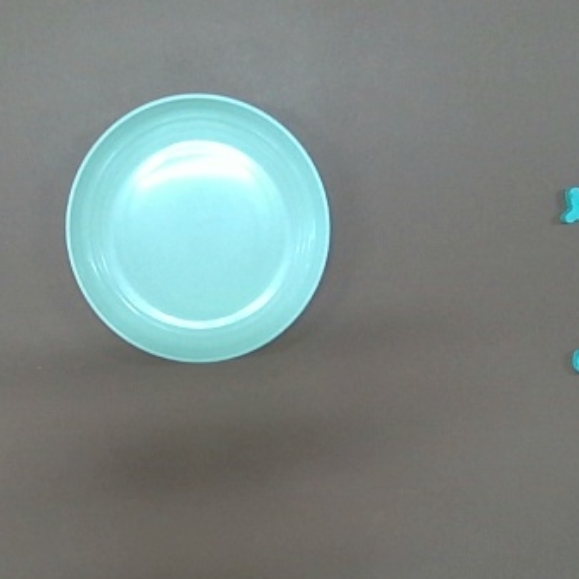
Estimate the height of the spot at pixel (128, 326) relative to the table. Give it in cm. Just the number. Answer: 1.8
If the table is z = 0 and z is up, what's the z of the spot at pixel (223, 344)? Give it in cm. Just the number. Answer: 1.7
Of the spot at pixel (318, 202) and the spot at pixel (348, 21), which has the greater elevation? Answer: spot at pixel (318, 202)
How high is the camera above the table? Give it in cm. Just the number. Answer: 53.3
